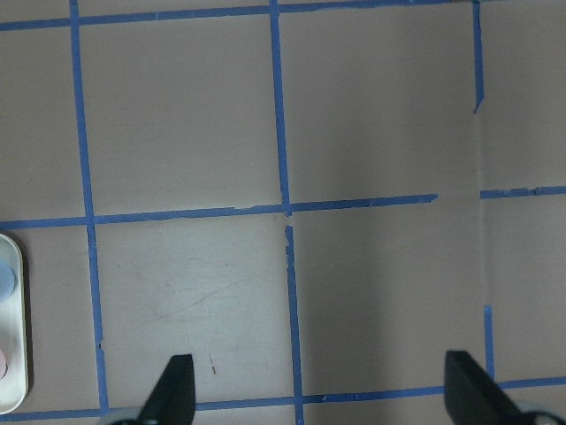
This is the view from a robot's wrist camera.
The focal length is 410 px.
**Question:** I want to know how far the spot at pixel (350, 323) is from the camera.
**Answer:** ~51.1cm

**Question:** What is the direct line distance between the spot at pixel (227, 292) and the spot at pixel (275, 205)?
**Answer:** ~12.3cm

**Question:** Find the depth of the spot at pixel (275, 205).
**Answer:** ~50.5cm

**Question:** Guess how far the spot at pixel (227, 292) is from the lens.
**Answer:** ~50.8cm

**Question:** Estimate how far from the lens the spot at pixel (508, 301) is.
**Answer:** ~51.2cm

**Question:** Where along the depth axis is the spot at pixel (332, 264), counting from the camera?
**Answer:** ~50.8cm

